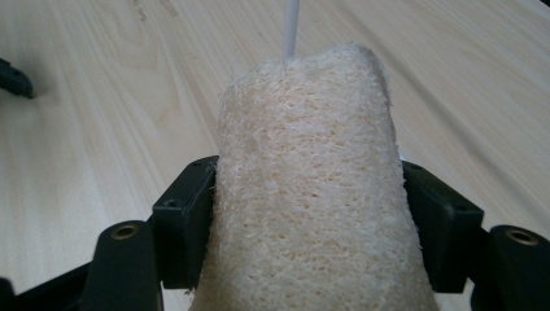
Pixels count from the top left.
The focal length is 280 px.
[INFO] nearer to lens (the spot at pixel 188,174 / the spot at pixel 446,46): spot at pixel 188,174
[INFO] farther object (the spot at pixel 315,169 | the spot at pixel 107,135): spot at pixel 107,135
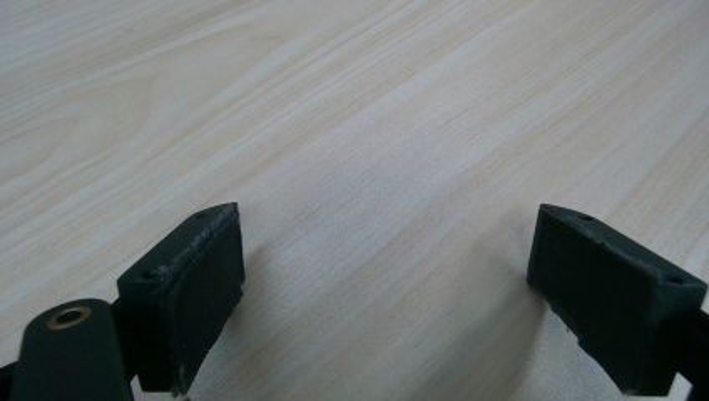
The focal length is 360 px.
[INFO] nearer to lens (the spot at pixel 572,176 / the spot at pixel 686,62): spot at pixel 572,176
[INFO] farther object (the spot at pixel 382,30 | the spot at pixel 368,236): spot at pixel 382,30
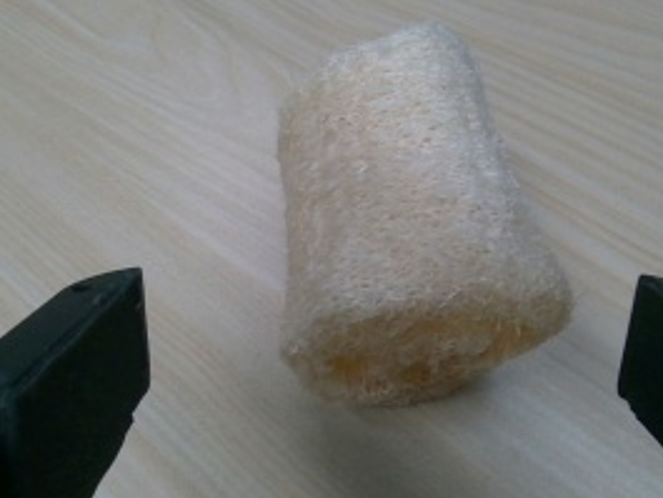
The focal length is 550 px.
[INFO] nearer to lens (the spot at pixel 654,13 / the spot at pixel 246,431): spot at pixel 246,431
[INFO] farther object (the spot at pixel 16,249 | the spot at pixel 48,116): spot at pixel 48,116
